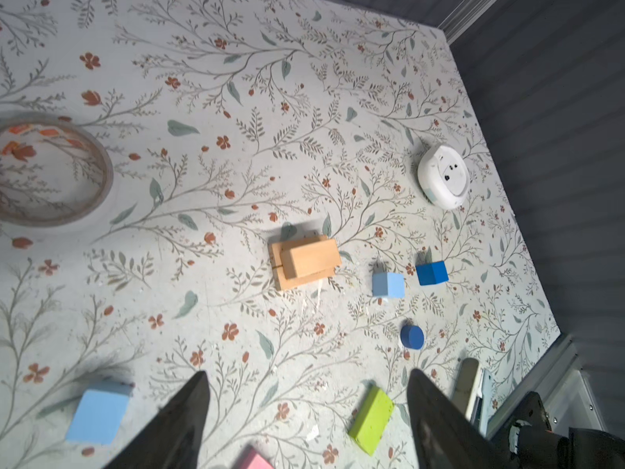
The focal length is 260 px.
[request] Given the lime-green bar seen at (371, 420) and the tape roll seen at (36, 170), return the one closer to the camera.
1) the lime-green bar
2) the tape roll
[reply] 2)
[request] Does the lime-green bar seen at (371, 420) fit in 2cm of space side to side?
1) No
2) Yes
[reply] 1)
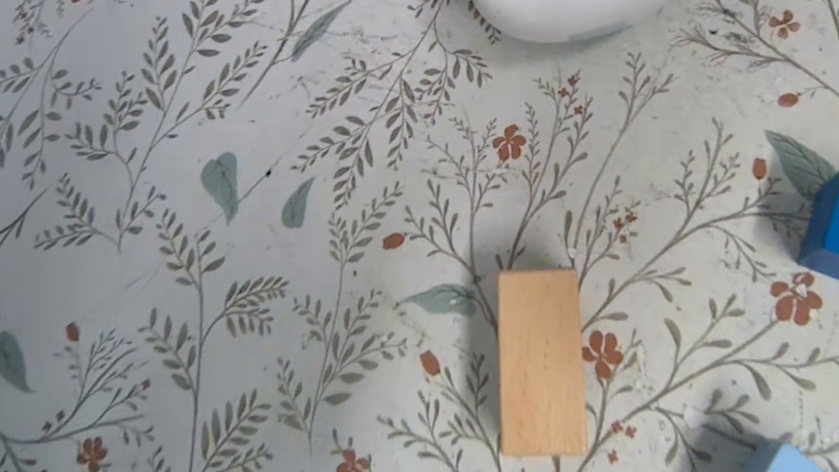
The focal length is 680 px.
[request] Does the tan bar seen at (539, 363) fit in 5cm of space side to side?
1) No
2) Yes
[reply] 2)
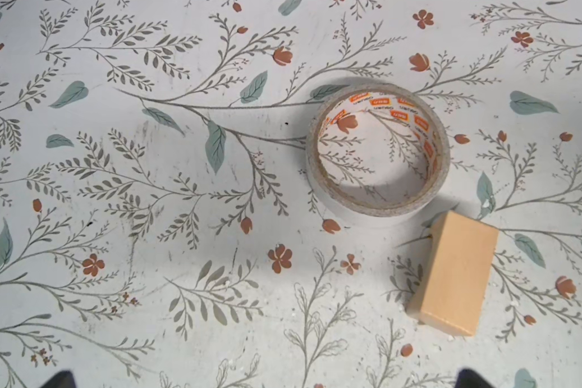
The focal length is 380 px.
[request] Does the tape roll seen at (377, 154) fit in 4cm of space side to side?
1) Yes
2) No
[reply] 2)
